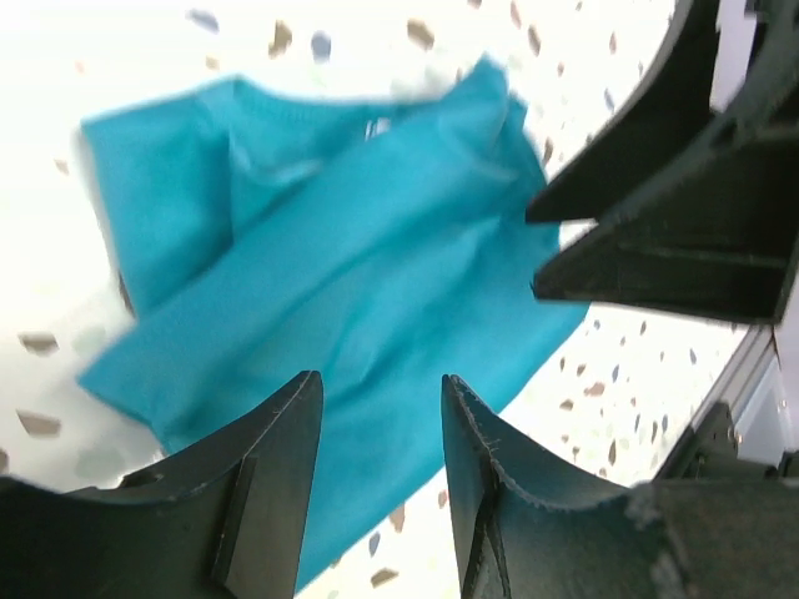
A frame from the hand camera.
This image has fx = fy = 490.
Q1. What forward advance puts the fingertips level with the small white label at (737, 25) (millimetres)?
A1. Roughly 126 millimetres ahead of the tips.

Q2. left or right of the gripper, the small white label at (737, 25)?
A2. Hmm, right.

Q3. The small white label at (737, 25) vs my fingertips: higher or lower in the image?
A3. In the image, the small white label at (737, 25) appears higher than the fingertips.

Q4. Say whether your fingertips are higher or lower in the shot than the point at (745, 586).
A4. In the shot, the fingertips appear higher than the point at (745, 586).

